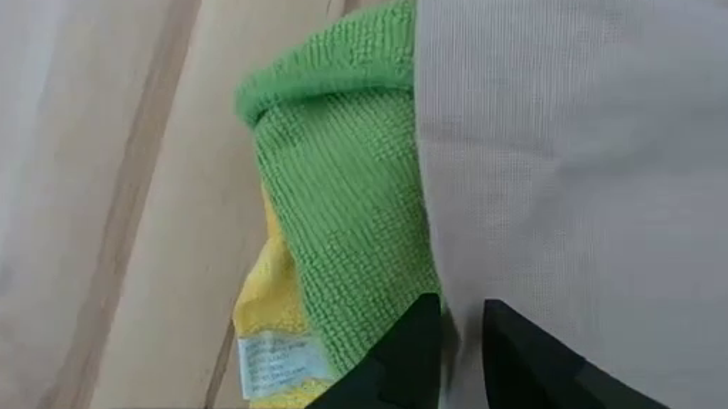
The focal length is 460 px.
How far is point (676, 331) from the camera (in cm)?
12.0
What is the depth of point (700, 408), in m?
0.122
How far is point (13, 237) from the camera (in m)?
0.158
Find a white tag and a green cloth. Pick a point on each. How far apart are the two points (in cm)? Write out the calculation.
White tag: pixel (280, 357), depth ≈ 13.8 cm
Green cloth: pixel (324, 105), depth ≈ 11.8 cm
Offset across the image ≈ 7.3 cm
Depth offset = 13.8 − 11.8 = 2.0 cm
Distance = √(offset across the image² + depth offset²) = √(7.3² + 2.0²) = 7.6 cm
